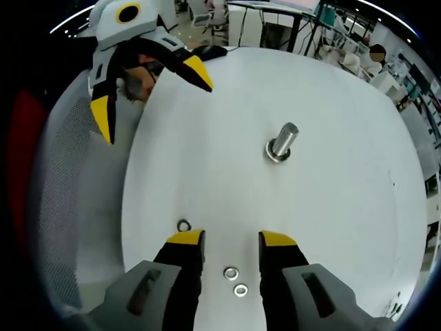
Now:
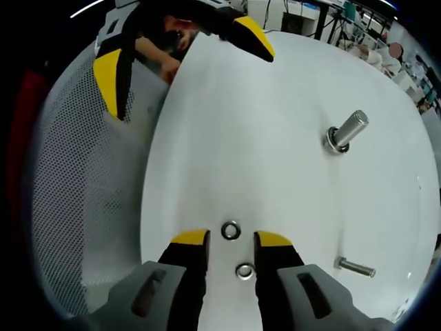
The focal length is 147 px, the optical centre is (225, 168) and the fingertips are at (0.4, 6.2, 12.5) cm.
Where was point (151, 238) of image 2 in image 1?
[134, 242]
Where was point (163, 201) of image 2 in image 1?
[141, 210]
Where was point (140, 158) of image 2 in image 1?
[122, 172]
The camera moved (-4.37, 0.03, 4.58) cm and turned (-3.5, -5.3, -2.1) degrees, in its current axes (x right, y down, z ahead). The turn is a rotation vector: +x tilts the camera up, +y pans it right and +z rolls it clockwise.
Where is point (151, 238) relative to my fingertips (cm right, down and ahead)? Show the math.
Match in image 1: (134, 242)
Lens distortion: too large to triangulate
Estimated depth ≈ 13.7 cm
Right of the camera ≈ -8.4 cm
Down from the camera ≈ 7.9 cm
From the fingertips = (right, down, depth) − fingertips = (-8.4, 7.9, 13.7) − (0.4, 6.2, 12.5) = (-8.8, 1.7, 1.2) cm
Is that point where the fingertips would close? no
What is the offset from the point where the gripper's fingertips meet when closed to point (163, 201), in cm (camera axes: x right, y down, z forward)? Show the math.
Match in image 1: (141, 210)
Lens distortion: too large to triangulate
Estimated depth ≈ 14.9 cm
Right of the camera ≈ -6.8 cm
Down from the camera ≈ 3.7 cm
From the fingertips = (right, down, depth) − fingertips = (-6.8, 3.7, 14.9) − (0.4, 6.2, 12.5) = (-7.2, -2.5, 2.4) cm
Is that point where the fingertips would close? no
